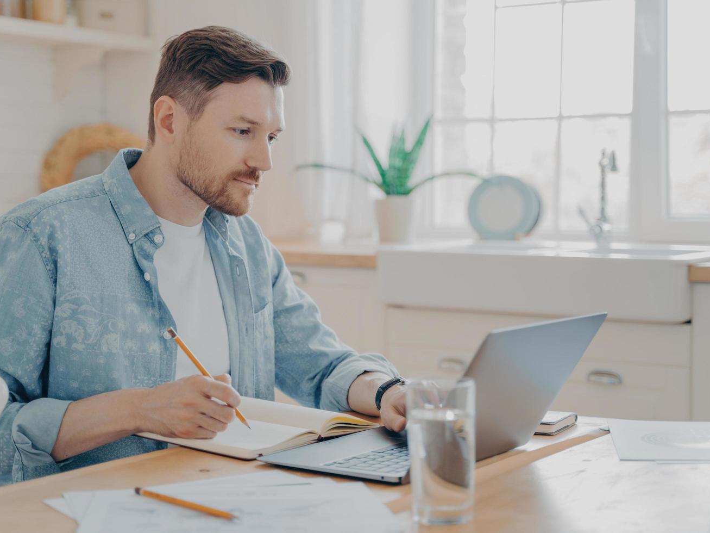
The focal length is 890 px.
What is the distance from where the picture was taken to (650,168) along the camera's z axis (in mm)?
2893

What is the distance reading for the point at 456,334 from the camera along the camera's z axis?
8.20ft

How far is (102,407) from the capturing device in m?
1.18

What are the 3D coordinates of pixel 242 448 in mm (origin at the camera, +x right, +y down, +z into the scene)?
(-133, 214, 1047)

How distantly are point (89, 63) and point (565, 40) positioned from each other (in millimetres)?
1815

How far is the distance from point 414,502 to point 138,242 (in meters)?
0.77

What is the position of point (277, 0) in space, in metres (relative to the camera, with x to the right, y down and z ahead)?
(-0.29, -0.98, 3.29)

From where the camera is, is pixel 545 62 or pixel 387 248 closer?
pixel 387 248

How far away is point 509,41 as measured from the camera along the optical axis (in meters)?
3.15

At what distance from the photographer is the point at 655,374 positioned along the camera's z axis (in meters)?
2.22

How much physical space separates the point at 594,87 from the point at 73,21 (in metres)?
1.91

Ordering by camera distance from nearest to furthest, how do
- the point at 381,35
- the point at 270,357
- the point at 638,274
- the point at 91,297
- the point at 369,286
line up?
the point at 91,297, the point at 270,357, the point at 638,274, the point at 369,286, the point at 381,35

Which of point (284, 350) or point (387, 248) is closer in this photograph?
point (284, 350)

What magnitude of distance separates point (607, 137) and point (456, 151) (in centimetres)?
56

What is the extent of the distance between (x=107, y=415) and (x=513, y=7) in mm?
2424

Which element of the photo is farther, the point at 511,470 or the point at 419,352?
the point at 419,352

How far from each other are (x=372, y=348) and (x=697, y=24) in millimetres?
1442

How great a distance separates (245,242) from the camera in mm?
1664

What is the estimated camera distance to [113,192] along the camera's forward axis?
1454 millimetres

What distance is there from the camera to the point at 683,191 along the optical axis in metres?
2.87

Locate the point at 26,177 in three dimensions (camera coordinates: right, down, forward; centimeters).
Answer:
(-126, -34, 340)

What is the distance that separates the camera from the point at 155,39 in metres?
3.56

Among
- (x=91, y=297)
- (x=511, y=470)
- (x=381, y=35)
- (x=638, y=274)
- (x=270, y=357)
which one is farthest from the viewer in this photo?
(x=381, y=35)
